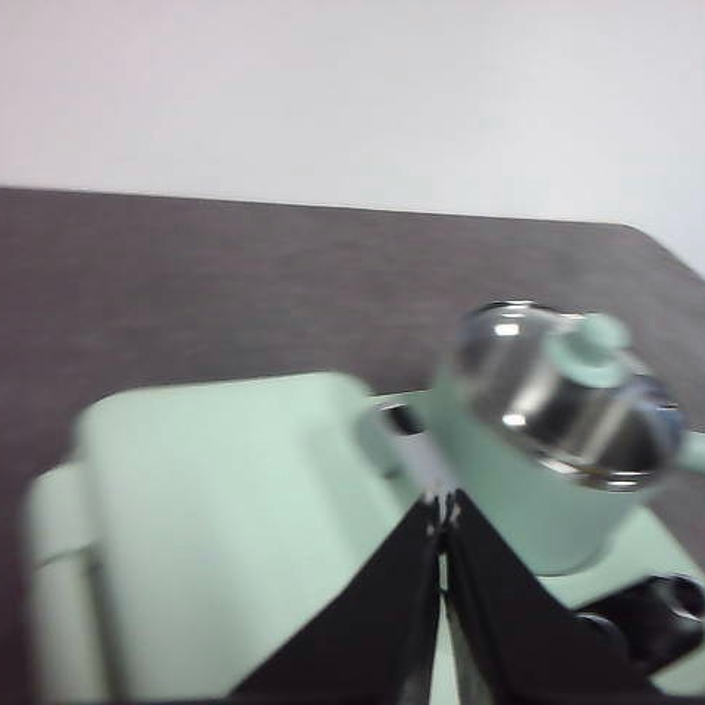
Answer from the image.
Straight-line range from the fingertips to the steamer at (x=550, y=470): 23 cm.
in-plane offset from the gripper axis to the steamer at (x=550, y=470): 6 cm to the right; 11 cm down.
